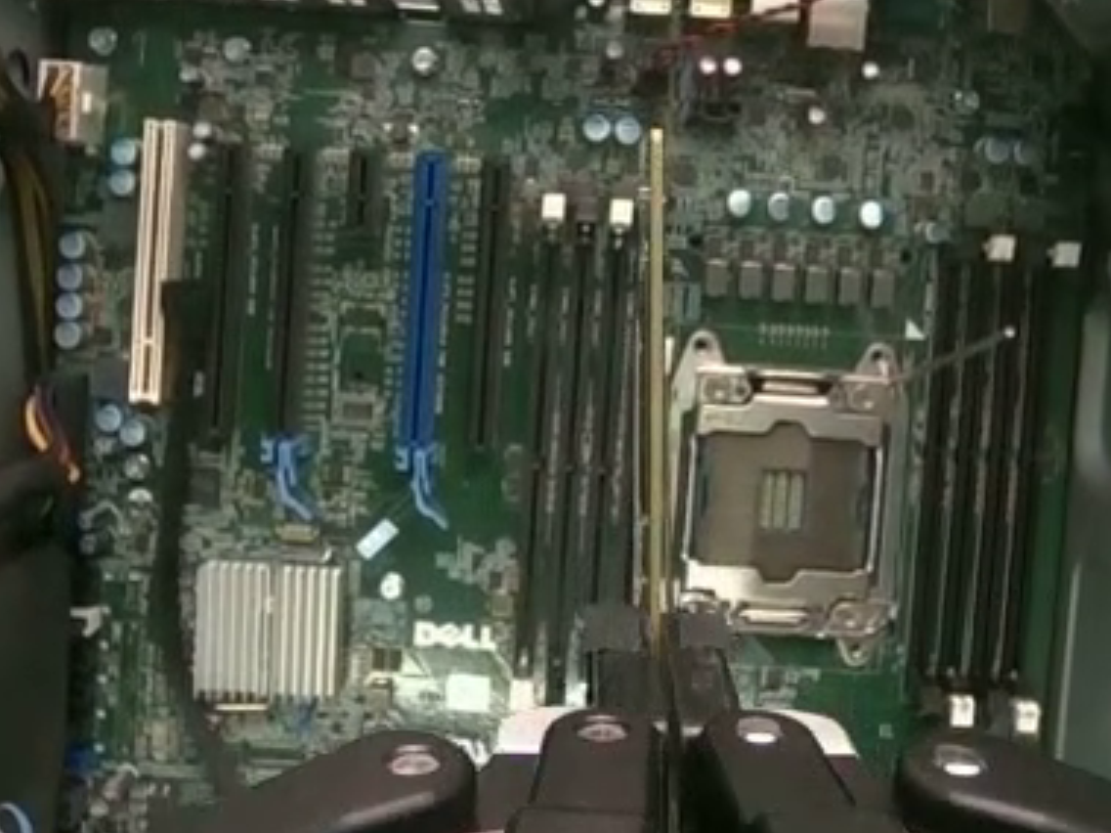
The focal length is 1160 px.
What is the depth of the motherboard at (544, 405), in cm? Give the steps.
Actual span ≈ 30.7 cm
Endpoints: (91, 419), (1070, 389)
Span in the image = sqrt((1070 - 91)^2 + (419 - 389)^2) = 979 px
Depth = focal length * actual span / span in the image = 1160 * 30.7 / 979 = 36.4 cm
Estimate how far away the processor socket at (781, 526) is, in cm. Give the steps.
Actual span ≈ 8.3 cm
Endpoints: (774, 633), (792, 369)
Span in the image = sqrt((792 - 774)^2 + (633 - 369)^2) = 265 px
Depth = focal length * actual span / span in the image = 1160 * 8.3 / 265 = 36.3 cm
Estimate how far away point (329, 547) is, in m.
0.362
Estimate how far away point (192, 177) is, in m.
0.359
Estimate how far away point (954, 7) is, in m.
0.359
